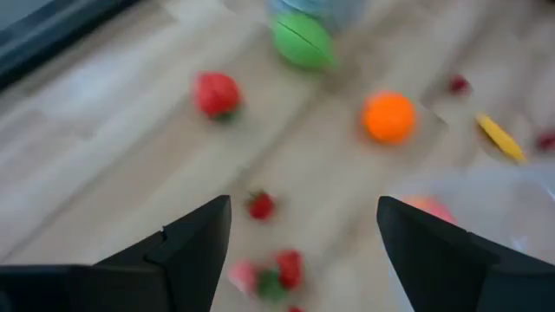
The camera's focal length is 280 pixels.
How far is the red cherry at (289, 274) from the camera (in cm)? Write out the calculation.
Actual size: about 3.1 cm
Edge pixels: (288, 249), (290, 288)
Apparent size = sqrt((290 - 288)^2 + (288 - 249)^2) = 39 px
Depth = focal length * actual size / apparent size = 280 * 3.1 / 39 = 22.3 cm
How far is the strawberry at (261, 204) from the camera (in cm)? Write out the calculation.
Actual size: about 2.4 cm
Edge pixels: (254, 217), (268, 194)
Apparent size = sqrt((268 - 254)^2 + (217 - 194)^2) = 27 px
Depth = focal length * actual size / apparent size = 280 * 2.4 / 27 = 24.9 cm
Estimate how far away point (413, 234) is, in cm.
8.3
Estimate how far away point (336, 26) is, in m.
0.33
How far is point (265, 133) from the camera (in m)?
0.30
